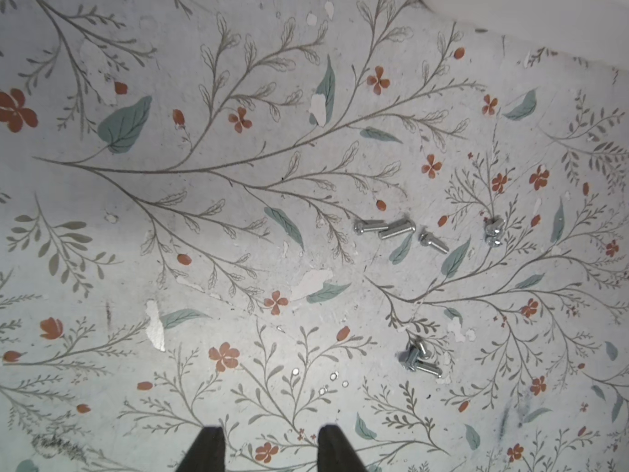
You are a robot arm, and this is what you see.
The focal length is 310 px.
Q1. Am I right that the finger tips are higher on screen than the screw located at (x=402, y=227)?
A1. no

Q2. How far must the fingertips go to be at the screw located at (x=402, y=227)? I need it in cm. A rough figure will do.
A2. 15

